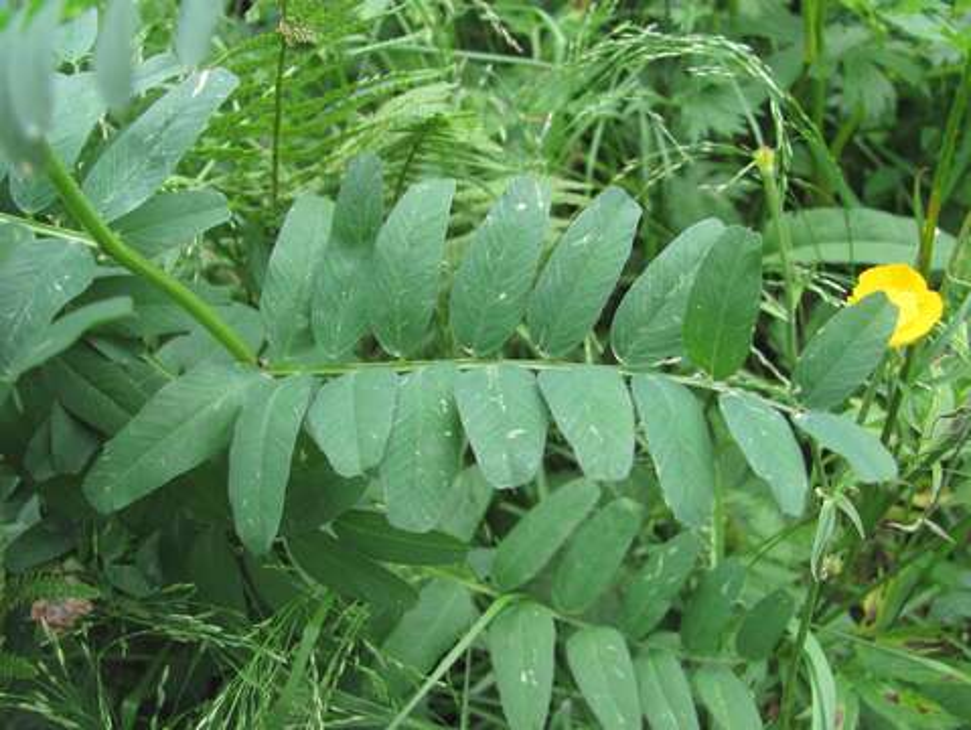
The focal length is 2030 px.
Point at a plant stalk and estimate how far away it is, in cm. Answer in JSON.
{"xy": [138, 260], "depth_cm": 41.5}
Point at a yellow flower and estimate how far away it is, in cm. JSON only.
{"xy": [903, 299], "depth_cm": 47.7}
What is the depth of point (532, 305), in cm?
45.8
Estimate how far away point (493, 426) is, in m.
0.43
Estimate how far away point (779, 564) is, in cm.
57.2
